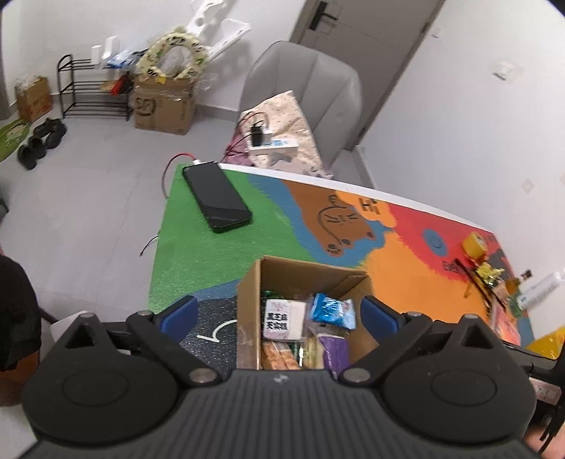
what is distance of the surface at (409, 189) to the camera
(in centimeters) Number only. 150.6
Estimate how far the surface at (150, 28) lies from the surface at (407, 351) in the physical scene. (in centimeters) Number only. 204.2
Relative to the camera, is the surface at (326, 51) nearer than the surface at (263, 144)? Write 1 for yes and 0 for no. 0
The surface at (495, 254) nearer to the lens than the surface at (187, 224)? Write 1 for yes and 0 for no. 0
